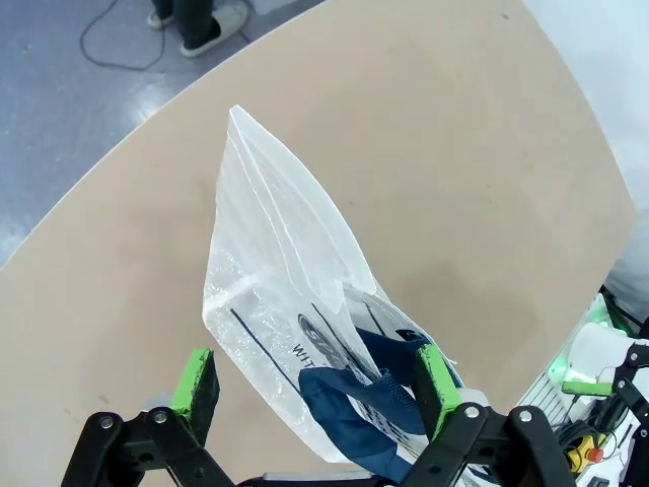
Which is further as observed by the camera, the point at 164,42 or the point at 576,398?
the point at 164,42

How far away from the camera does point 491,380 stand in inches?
17.31

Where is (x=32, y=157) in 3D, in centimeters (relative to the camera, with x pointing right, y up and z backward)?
(-109.1, 34.0, -103.9)

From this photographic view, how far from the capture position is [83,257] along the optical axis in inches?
12.69

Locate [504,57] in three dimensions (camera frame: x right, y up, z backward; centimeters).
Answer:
(25.5, 27.0, -42.8)

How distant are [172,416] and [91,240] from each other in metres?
0.307

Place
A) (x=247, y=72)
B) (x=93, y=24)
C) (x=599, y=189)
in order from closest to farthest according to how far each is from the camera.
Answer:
(x=247, y=72) → (x=599, y=189) → (x=93, y=24)

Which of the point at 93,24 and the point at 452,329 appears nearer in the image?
the point at 452,329

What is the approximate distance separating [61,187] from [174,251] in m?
1.111

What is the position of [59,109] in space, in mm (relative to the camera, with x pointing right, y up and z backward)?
(-994, 523, -1054)

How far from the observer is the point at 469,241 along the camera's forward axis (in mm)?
420

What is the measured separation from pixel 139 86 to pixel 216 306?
3.806 feet

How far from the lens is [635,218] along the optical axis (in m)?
0.523

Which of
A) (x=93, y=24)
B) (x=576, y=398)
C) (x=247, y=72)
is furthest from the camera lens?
(x=93, y=24)

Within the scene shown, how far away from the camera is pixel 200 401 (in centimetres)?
11.0

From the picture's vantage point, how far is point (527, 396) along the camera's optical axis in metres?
0.624

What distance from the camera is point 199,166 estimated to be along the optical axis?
0.345 metres

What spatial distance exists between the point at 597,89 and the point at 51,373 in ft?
4.931

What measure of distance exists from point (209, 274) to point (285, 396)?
0.153 meters

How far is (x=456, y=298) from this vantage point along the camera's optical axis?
419 millimetres

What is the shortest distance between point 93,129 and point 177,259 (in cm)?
111.2

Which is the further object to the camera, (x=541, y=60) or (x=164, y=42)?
(x=164, y=42)

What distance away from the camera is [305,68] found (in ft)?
1.195
